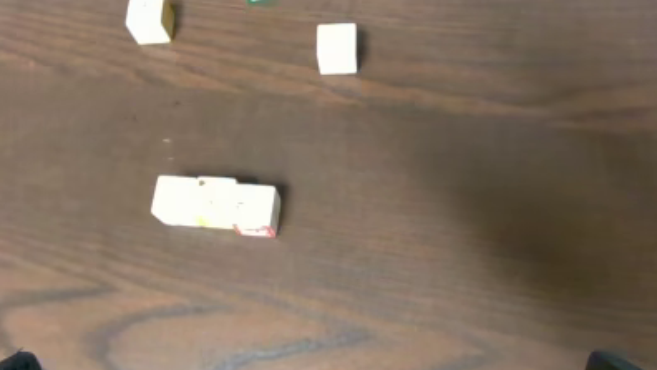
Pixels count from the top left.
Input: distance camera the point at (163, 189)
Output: 15.5 in
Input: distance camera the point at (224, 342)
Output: 14.9 in
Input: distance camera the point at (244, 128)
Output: 17.4 in
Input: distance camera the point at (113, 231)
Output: 16.4 in
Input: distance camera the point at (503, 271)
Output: 15.0 in
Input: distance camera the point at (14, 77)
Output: 19.0 in
